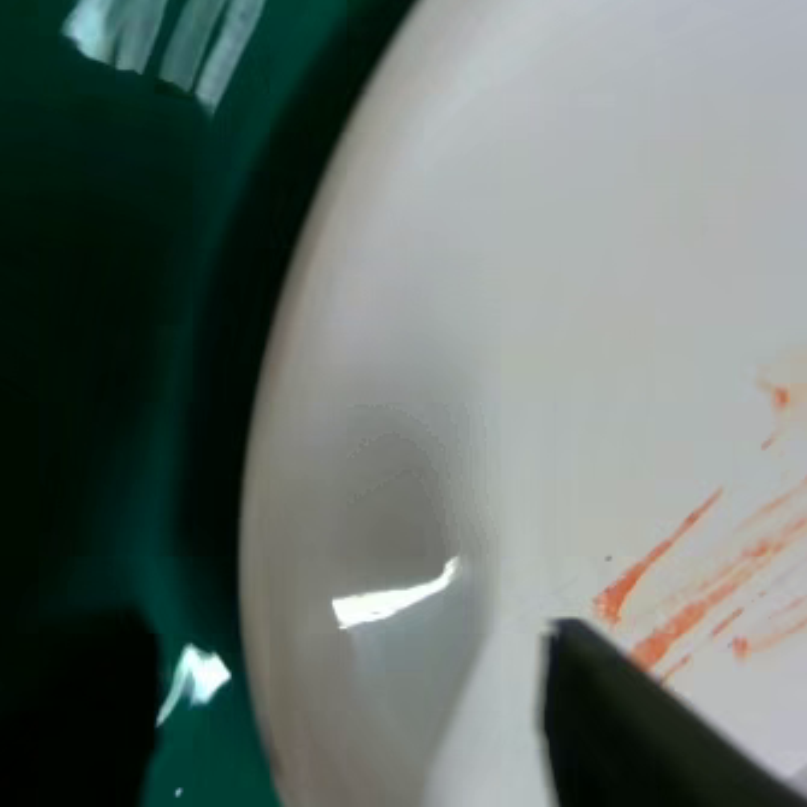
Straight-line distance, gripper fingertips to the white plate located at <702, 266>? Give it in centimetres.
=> 7.2
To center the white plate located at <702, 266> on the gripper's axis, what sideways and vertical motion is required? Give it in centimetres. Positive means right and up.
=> (5.0, 3.8)
